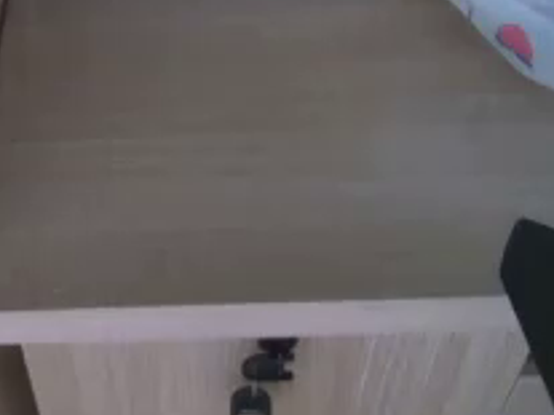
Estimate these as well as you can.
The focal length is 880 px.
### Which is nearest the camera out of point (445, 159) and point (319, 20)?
point (445, 159)

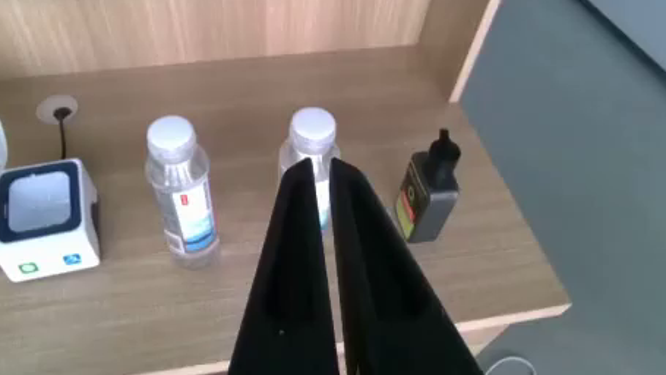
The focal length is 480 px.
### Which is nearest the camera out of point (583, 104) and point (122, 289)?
point (122, 289)

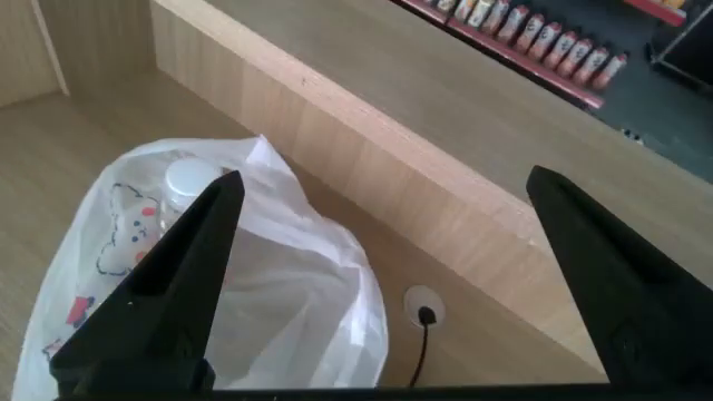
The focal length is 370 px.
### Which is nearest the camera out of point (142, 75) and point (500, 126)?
point (500, 126)

